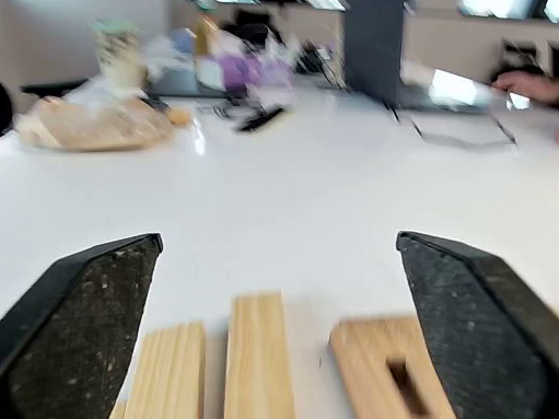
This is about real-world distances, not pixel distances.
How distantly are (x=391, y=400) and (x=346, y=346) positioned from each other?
0.113ft

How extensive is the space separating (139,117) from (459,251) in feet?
1.513

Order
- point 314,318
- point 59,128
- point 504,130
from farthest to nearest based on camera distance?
point 504,130 → point 59,128 → point 314,318

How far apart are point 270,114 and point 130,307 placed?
53.5 cm

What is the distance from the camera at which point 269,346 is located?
0.554ft

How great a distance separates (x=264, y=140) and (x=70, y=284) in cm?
43.3

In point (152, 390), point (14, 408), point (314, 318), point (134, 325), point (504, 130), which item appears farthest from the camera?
point (504, 130)

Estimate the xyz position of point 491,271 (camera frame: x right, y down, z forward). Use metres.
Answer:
(0.042, 0.012, 0.066)

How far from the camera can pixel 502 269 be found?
0.067 metres

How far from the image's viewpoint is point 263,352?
6.52 inches

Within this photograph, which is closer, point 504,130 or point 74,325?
point 74,325

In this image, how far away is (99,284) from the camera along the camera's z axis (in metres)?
0.068

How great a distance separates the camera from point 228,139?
0.475m

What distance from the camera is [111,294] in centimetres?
7.2

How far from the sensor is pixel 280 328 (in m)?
0.178

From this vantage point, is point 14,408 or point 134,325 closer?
point 14,408

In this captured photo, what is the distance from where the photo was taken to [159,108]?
0.499 meters

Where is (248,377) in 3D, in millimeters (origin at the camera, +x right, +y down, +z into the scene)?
(-14, 79, 153)

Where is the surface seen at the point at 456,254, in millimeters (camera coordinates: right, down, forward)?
(38, 10, 72)

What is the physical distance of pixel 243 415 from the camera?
0.139 metres

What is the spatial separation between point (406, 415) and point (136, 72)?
704mm

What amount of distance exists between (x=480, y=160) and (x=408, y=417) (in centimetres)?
41.5

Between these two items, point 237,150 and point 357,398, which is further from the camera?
point 237,150
